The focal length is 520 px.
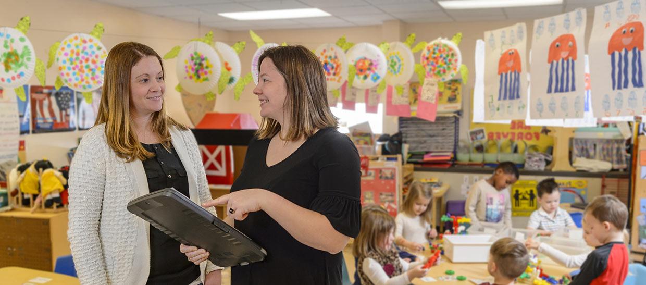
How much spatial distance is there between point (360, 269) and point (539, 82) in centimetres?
135

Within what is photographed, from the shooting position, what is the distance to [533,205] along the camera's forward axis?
234 inches

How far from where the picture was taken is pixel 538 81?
8.95ft

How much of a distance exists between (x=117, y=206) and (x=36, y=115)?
3.64m

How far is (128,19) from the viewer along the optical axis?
552 centimetres

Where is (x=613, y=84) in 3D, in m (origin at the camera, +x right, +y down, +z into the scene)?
(1.25, -0.25, 2.25)

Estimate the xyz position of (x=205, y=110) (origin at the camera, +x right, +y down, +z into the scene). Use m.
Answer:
(-1.57, -0.42, 6.96)

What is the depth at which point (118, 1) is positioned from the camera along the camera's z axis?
5.09m

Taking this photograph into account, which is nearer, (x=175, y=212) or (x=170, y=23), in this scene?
(x=175, y=212)

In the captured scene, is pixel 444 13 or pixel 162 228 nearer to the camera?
pixel 162 228

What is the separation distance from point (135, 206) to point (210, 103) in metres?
6.10

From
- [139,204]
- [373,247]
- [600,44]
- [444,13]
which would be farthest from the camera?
[444,13]

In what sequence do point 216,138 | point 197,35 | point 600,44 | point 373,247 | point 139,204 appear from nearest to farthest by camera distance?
point 139,204 < point 600,44 < point 373,247 < point 216,138 < point 197,35

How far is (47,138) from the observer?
4660 mm

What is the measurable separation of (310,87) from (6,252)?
3788 millimetres

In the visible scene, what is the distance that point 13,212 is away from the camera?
13.2 ft

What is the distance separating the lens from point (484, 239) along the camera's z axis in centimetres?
325

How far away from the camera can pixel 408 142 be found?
649cm

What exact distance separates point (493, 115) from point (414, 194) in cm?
79

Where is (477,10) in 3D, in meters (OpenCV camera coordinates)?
(1.64, -1.40, 5.52)

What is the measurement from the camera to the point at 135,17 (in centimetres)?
563

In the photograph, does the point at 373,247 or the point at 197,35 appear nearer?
the point at 373,247

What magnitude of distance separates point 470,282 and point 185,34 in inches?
198
